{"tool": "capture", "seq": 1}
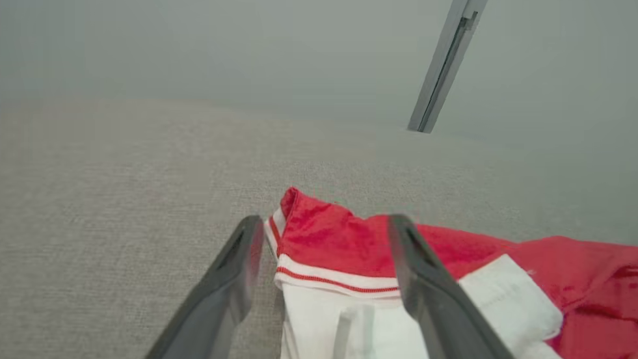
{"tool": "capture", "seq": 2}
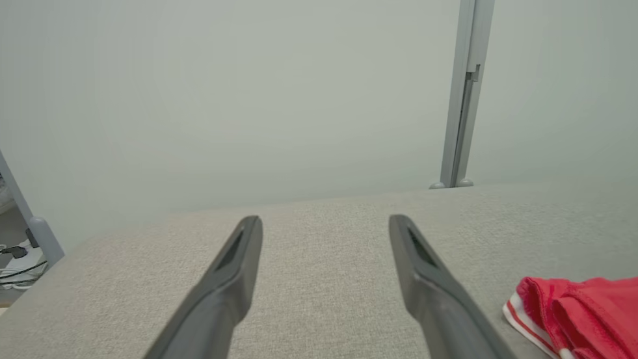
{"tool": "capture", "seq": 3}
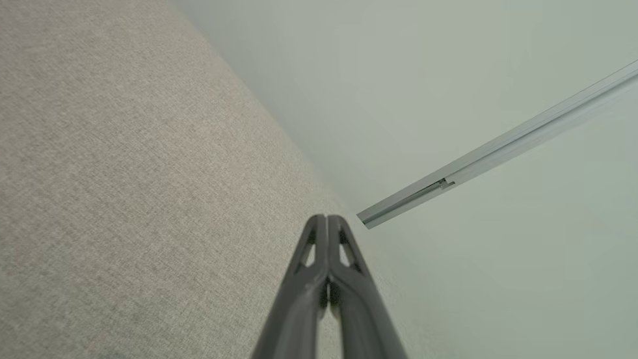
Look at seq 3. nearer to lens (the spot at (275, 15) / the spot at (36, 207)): the spot at (36, 207)
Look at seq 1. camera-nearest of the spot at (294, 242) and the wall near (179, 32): the spot at (294, 242)
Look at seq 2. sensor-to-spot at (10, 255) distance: 1057 millimeters
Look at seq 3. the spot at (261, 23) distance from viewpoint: 665 millimeters
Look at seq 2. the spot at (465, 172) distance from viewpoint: 764 millimeters
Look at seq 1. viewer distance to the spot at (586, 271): 186 millimeters
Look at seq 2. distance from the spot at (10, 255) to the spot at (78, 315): 1131 millimeters
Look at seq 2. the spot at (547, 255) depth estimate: 284 millimeters
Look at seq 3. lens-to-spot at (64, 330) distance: 139 millimeters
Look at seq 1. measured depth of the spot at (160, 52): 634 millimeters
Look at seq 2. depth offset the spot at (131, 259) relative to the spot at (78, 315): 76 millimeters
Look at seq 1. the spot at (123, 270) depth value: 185 millimeters
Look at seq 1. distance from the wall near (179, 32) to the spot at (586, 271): 694 millimeters
